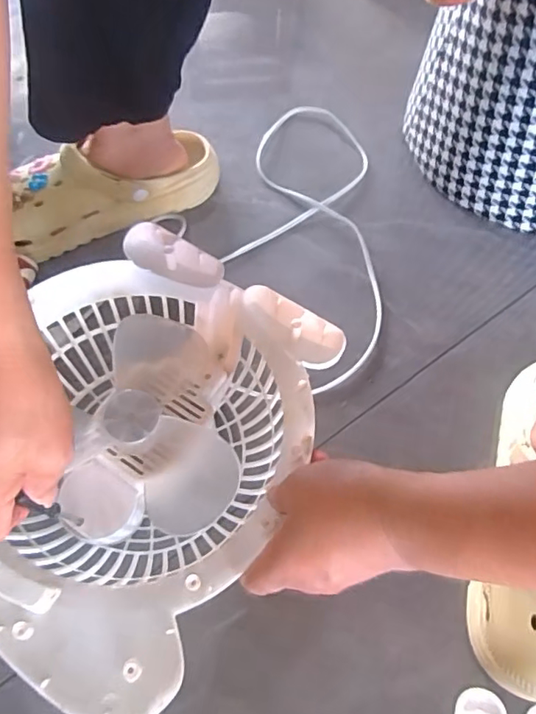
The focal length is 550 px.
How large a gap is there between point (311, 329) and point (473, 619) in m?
0.230

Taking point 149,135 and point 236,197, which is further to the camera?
point 236,197

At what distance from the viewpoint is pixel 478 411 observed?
475 mm

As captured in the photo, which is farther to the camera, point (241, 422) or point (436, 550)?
point (241, 422)

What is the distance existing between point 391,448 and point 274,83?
988 mm

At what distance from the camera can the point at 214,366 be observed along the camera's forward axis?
0.429 meters

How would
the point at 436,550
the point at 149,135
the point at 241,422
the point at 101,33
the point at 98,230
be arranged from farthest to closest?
1. the point at 98,230
2. the point at 149,135
3. the point at 241,422
4. the point at 101,33
5. the point at 436,550

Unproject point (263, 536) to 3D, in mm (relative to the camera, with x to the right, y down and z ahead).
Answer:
(-2, 107, 326)

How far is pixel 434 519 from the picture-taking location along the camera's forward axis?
0.224 m

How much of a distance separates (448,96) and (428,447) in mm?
339

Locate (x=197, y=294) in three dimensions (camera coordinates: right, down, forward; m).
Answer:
(-0.054, -0.047, 0.417)

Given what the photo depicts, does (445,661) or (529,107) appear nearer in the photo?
(445,661)

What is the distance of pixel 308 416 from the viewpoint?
0.362 m

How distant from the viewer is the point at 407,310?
0.519m

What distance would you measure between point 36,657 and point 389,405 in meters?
0.313

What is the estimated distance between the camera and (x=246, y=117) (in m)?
1.189

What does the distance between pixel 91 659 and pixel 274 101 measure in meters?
1.152

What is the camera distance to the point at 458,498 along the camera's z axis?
0.743 feet

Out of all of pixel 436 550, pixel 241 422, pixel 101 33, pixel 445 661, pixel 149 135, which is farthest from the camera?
pixel 149 135

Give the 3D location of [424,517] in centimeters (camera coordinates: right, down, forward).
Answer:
(6.4, 6.6, 22.6)

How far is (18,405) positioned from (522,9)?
1.525 feet

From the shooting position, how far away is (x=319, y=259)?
56.0 centimetres

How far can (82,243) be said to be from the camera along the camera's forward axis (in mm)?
550
